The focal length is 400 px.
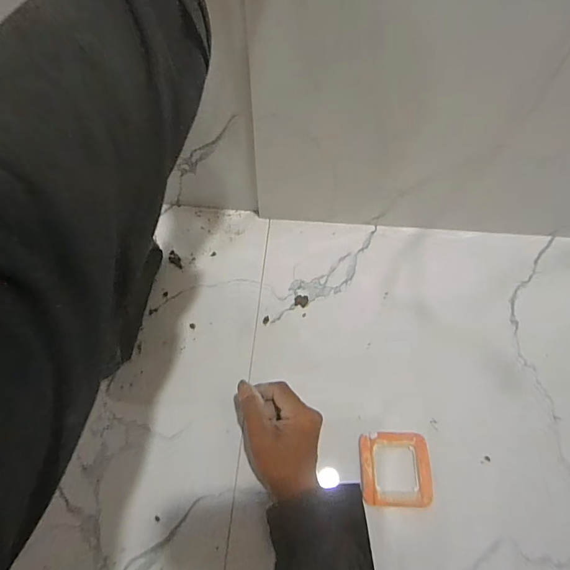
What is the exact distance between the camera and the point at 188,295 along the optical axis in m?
0.568

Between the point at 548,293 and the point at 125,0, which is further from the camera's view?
the point at 548,293

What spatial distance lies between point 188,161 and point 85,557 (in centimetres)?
48.4

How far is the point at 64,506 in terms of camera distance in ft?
1.450

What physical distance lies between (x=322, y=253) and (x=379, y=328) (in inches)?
5.46

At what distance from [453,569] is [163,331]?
432 millimetres

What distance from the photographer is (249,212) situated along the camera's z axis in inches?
25.29

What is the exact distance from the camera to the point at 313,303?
0.569 meters

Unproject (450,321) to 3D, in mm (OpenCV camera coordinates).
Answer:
(228, 51, 557)

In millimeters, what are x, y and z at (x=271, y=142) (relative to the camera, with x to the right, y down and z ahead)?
(-17, -174, 493)

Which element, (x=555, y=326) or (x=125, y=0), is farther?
(x=555, y=326)

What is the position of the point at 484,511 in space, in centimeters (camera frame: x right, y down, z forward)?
(22.5, 25.5, 45.6)

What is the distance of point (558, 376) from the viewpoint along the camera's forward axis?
52.6 centimetres

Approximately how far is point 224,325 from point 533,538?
0.434 metres

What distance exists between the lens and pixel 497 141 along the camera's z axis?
1.484 ft

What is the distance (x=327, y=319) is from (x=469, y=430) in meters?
0.222

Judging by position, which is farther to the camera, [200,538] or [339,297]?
[339,297]

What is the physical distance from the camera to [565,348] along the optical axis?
54.5 cm

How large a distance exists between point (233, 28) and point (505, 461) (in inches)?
21.85

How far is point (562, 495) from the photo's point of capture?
46.5 centimetres

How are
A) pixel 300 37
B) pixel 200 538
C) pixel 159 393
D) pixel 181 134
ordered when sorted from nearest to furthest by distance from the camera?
1. pixel 181 134
2. pixel 300 37
3. pixel 200 538
4. pixel 159 393

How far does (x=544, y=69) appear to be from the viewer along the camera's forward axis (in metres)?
0.382

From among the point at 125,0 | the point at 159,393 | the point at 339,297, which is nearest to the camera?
the point at 125,0
